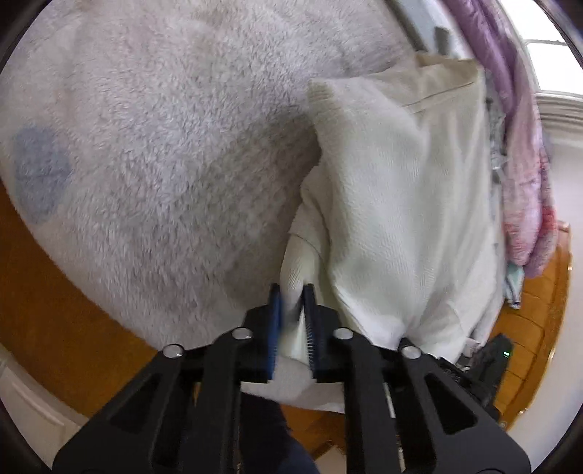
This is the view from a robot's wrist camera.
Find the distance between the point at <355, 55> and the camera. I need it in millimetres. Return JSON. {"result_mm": 153}
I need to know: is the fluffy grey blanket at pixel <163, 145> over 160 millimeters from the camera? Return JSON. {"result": false}
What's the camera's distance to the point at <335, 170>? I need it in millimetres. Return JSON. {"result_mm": 108}
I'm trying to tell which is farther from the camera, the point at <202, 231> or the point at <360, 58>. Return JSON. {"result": "point at <360, 58>"}
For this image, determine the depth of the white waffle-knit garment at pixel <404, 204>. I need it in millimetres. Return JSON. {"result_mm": 127}
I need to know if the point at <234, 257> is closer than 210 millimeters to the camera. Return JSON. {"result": true}
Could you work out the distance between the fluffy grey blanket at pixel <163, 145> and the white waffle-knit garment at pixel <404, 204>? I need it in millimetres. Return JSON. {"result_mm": 153}
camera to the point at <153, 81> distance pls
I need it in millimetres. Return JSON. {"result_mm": 97}
